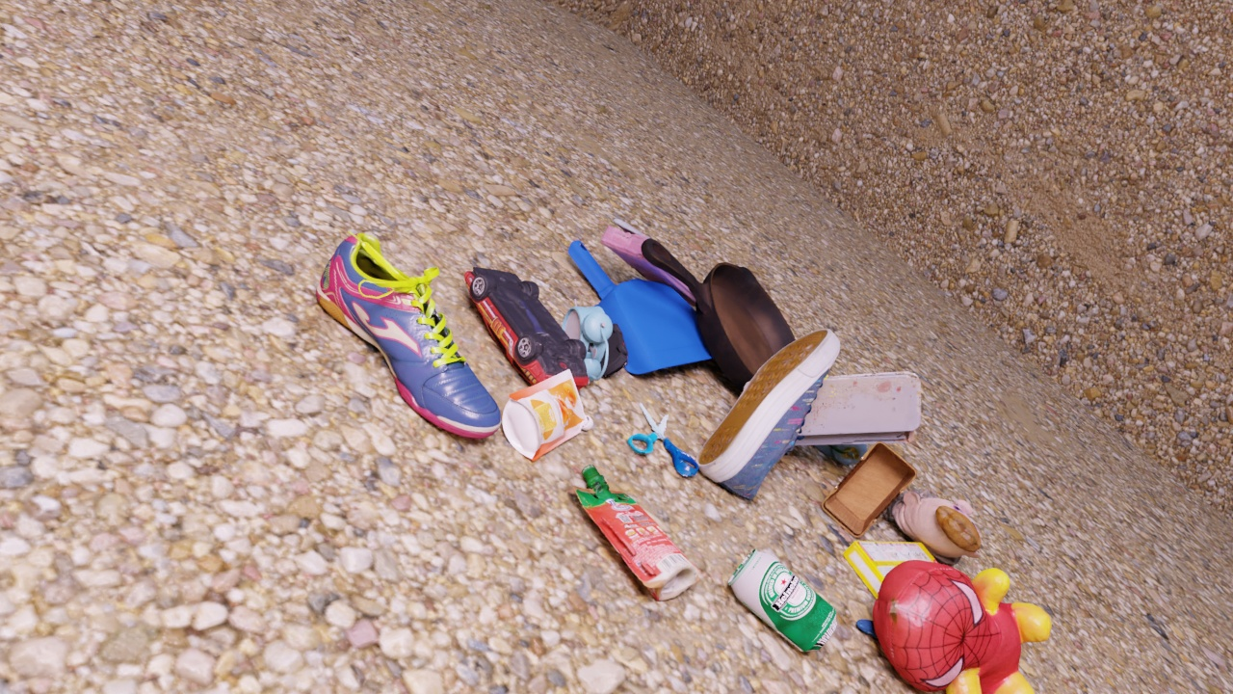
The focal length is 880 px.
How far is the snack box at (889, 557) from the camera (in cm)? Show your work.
Edges: (858, 577), (920, 543)
Physical size: about 8.6 cm
Size in pixels = sqrt((920 - 858)^2 + (577 - 543)^2) = 71 px
Distance = focal length * physical size / size in pixels = 880 * 8.6 / 71 = 106.6 cm
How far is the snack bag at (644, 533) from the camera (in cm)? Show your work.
Edges: (582, 472), (684, 590)
Physical size: about 14.6 cm
Size in pixels = sqrt((684 - 582)^2 + (590 - 472)^2) = 156 px
Distance = focal length * physical size / size in pixels = 880 * 14.6 / 156 = 82.4 cm
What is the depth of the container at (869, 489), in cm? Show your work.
Edges: (899, 455), (838, 522)
Physical size: about 11.4 cm
Size in pixels = sqrt((899 - 838)^2 + (522 - 455)^2) = 91 px
Distance = focal length * physical size / size in pixels = 880 * 11.4 / 91 = 110.2 cm
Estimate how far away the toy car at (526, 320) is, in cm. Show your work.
Edges: (485, 268), (578, 386)
Physical size: about 16.9 cm
Size in pixels = sqrt((578 - 485)^2 + (386 - 268)^2) = 150 px
Distance = focal length * physical size / size in pixels = 880 * 16.9 / 150 = 99.1 cm
